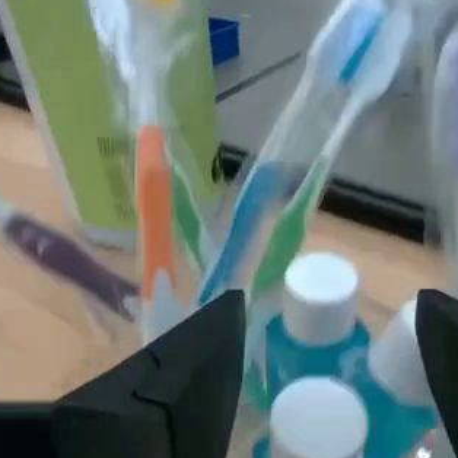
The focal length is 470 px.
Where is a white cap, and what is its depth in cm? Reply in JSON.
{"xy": [317, 412], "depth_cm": 11.8}
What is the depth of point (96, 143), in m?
0.249
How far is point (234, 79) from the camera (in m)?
2.721
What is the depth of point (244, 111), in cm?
239.9
